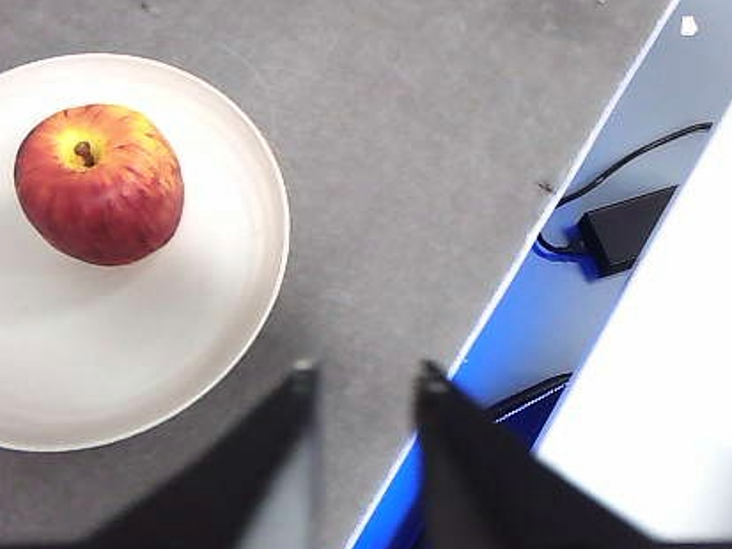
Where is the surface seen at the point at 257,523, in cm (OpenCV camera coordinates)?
(-1.1, 2.6, 8.6)

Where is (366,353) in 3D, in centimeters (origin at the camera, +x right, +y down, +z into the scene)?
(0.0, 3.9, 39.6)

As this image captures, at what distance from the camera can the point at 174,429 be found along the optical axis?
1.256ft

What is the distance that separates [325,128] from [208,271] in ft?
0.335

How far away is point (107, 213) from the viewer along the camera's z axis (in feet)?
1.091

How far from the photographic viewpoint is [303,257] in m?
0.410

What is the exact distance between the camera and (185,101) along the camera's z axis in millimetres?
418

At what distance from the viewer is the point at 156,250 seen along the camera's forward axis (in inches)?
14.72

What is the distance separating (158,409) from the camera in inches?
14.70

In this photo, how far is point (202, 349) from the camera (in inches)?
15.21

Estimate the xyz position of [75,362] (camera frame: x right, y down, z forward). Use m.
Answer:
(-0.138, 0.041, 0.387)

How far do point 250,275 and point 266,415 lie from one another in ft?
0.956

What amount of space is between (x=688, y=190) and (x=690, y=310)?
66 mm

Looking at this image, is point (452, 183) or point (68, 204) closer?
point (68, 204)

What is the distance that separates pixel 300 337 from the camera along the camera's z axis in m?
0.398

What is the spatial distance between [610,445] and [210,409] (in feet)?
0.615

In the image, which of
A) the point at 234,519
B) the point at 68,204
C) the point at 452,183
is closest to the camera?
the point at 234,519

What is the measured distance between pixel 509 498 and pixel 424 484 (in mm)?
30

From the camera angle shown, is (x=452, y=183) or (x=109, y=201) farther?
(x=452, y=183)

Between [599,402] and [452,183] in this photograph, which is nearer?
[599,402]

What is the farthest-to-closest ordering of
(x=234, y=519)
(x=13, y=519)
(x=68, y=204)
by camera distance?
(x=13, y=519) > (x=68, y=204) > (x=234, y=519)

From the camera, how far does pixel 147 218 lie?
346 mm

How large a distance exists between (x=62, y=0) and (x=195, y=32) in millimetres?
80
